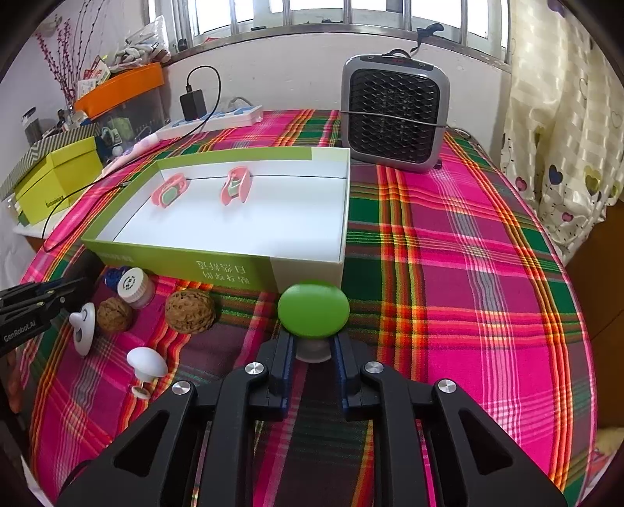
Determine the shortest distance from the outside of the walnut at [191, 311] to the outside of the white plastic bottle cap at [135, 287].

4.0 cm.

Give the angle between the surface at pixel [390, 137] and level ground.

84°.

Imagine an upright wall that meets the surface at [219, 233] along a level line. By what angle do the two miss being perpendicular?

1°.

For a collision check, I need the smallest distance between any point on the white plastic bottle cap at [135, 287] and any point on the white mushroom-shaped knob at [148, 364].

4.5 cm.

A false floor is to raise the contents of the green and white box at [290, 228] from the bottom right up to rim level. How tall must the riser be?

3.4 cm.

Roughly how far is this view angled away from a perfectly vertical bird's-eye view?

43°.

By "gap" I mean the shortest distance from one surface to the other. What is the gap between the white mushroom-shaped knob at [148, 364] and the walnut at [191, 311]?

1.8 cm.

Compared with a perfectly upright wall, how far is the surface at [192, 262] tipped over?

0°.

